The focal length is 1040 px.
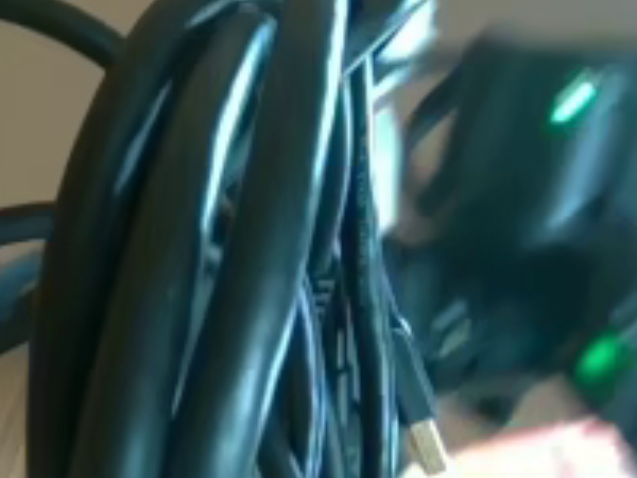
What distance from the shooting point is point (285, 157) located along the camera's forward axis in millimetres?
86

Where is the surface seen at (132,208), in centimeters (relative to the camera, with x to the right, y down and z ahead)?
(-1.6, -0.3, 8.8)

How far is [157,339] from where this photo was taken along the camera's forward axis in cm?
7.8

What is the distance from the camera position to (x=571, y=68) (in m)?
0.34

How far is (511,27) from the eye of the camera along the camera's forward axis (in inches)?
35.31

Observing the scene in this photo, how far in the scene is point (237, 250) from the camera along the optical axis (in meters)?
0.08

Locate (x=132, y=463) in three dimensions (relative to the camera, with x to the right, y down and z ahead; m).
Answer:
(-0.013, 0.016, 0.073)

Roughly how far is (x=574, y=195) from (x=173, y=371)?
0.29 meters

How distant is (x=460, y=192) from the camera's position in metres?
0.35

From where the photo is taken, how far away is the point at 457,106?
35.4 cm

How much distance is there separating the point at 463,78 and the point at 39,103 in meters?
0.60

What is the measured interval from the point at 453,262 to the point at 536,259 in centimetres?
2.6

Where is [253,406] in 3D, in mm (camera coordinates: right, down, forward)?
(-5, 13, 78)

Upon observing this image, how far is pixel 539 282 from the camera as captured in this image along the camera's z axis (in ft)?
1.16

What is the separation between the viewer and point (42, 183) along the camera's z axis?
898 millimetres
